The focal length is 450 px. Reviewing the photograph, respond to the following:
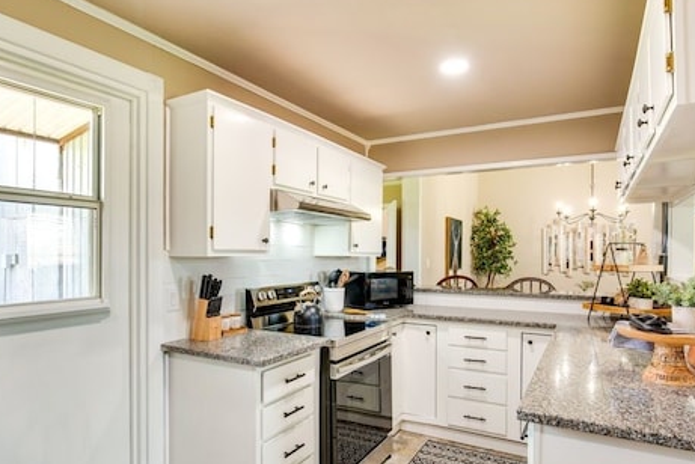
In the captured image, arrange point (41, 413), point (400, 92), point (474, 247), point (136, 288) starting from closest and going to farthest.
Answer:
point (41, 413) < point (136, 288) < point (400, 92) < point (474, 247)

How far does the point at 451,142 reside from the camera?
383 centimetres

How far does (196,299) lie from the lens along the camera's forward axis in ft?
7.77

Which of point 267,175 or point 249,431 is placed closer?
point 249,431

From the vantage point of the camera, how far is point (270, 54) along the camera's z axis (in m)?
2.42

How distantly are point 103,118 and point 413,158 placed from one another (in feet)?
8.55

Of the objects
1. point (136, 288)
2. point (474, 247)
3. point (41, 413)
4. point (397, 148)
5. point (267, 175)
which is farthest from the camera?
point (474, 247)

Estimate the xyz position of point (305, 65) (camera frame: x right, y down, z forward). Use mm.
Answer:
(-240, -937, 2559)

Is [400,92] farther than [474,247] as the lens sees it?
No

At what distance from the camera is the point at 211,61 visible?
250 centimetres

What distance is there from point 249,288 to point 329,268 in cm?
102

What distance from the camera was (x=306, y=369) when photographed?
2204mm

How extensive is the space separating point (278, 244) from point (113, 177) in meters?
1.21

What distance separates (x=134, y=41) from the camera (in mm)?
2149

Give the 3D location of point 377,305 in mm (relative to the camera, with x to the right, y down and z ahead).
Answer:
(244, 601, 3612)

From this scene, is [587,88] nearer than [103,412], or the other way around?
[103,412]

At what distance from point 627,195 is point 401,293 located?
1.77m

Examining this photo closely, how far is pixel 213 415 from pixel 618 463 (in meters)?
1.61

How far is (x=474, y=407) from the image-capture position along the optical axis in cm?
310

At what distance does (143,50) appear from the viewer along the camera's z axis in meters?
2.19

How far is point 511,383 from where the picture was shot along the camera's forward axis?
2.99m

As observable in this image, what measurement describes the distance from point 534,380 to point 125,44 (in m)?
2.27

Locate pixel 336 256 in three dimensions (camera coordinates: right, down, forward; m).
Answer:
(-0.09, 0.20, 3.55)
